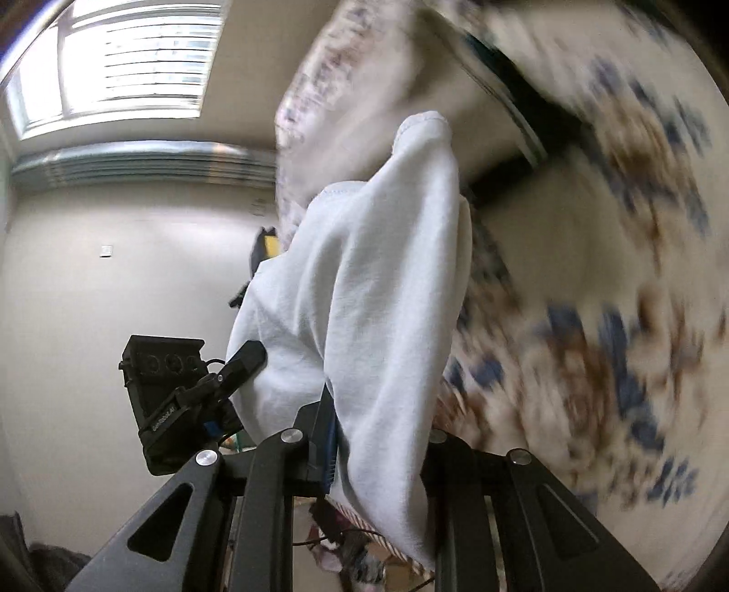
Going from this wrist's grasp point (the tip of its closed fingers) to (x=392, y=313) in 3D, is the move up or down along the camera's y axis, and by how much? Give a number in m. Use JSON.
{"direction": "up", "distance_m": 0.035}

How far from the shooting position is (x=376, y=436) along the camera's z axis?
0.267ft

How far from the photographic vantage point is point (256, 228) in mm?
2103

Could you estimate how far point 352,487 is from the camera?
0.086 metres

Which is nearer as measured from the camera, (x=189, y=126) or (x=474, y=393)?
(x=474, y=393)

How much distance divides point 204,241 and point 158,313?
64.6 cm

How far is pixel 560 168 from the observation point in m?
0.239

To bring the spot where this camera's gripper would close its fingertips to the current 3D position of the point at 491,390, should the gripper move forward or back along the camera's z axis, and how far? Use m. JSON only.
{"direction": "forward", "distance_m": 0.197}

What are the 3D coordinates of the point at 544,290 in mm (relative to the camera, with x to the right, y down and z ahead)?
(213, -22, 280)

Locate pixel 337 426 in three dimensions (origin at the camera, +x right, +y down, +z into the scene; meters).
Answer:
(-0.009, 0.044, 0.098)

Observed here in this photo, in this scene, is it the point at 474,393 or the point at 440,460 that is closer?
the point at 440,460

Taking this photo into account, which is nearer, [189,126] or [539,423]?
[539,423]

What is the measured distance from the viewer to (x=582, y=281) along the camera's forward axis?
23.7 centimetres

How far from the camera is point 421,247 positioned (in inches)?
3.44

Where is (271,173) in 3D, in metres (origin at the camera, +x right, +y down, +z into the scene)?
(-0.725, -1.079, 1.974)

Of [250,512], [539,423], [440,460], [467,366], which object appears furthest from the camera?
[467,366]

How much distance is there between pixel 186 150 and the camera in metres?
1.467

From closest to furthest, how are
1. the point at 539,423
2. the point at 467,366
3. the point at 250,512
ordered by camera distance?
the point at 250,512 → the point at 539,423 → the point at 467,366

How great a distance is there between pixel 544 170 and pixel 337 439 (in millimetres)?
353

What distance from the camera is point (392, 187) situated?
92mm

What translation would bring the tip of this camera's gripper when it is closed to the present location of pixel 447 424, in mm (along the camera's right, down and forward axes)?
(125, 135, 252)

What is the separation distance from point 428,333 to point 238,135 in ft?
7.338

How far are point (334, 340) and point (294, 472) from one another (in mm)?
49

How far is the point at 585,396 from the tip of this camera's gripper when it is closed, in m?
0.266

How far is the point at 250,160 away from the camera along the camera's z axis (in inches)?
69.81

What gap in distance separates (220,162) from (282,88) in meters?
0.729

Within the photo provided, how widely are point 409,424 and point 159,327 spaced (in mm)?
1980
